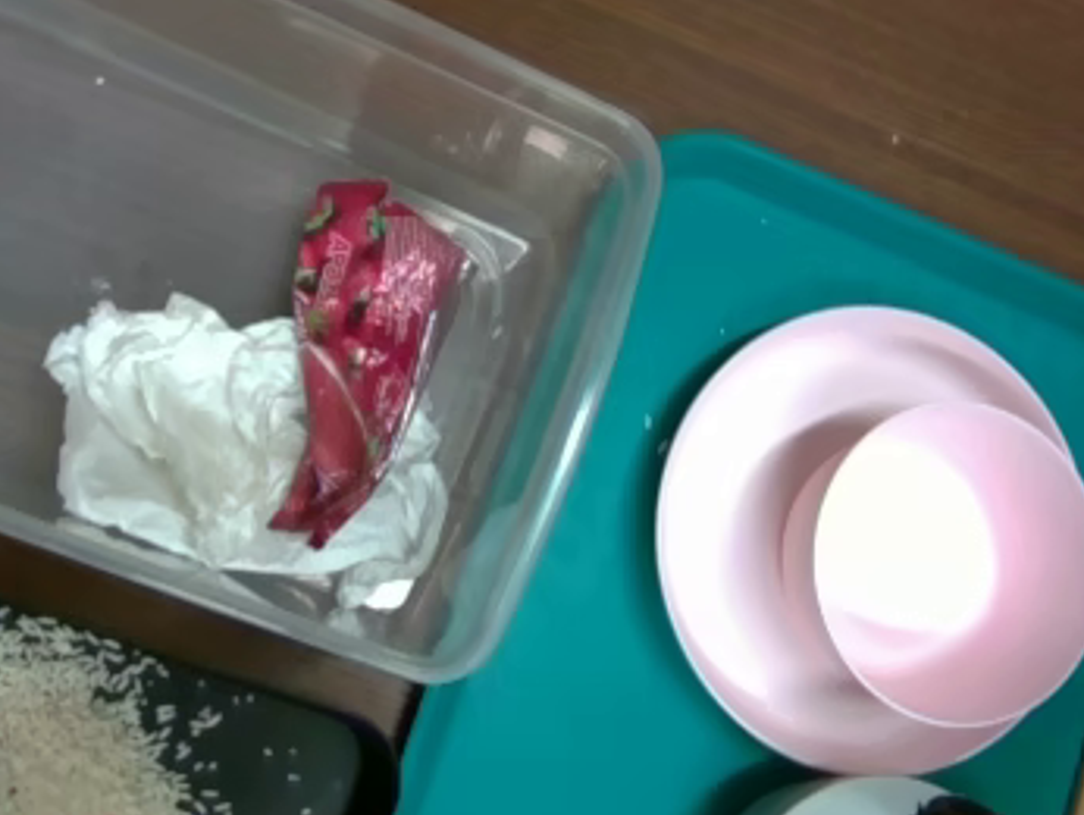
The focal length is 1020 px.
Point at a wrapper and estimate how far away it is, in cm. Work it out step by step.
Position in the image: (352, 349)
Endpoints: (279, 526), (400, 204)
Size in the image = √((400 − 279)² + (526 − 204)²) = 344 px
Actual size ≈ 12.2 cm
Depth = focal length × actual size ÷ size in the image = 1020 × 12.2 ÷ 344 = 36.2 cm
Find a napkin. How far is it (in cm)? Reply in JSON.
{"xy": [183, 424], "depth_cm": 34.0}
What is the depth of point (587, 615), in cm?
40.5
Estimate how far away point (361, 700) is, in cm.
39.1
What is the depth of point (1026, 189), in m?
0.449
